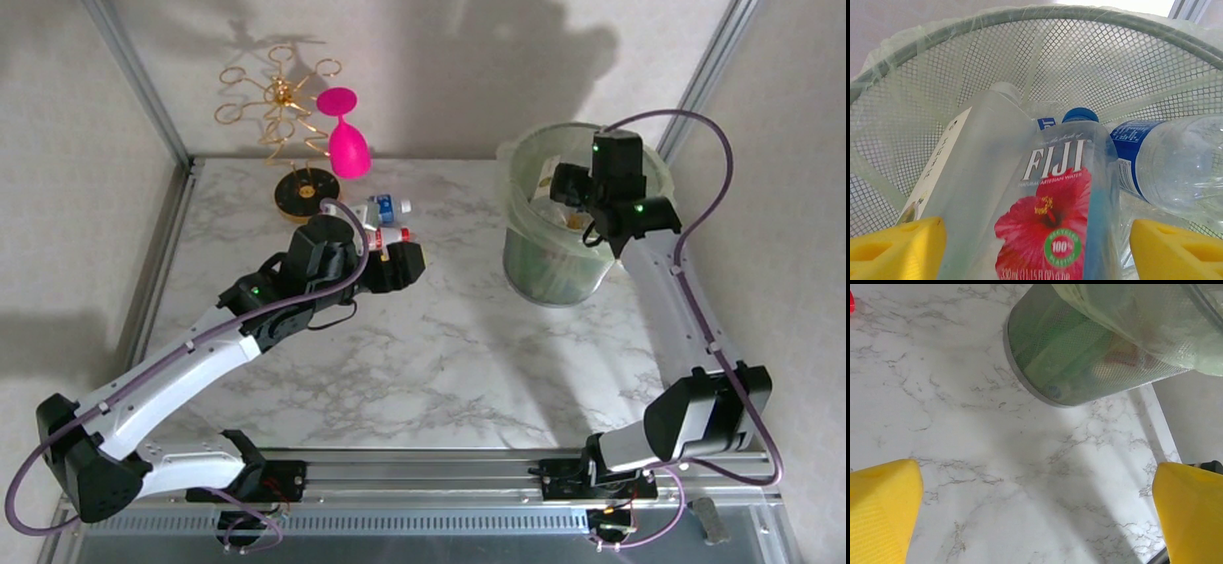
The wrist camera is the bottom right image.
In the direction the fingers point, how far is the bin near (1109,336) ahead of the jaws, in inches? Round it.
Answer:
About 10 in.
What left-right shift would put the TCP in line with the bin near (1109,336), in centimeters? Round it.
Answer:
Looks like 8 cm to the right.
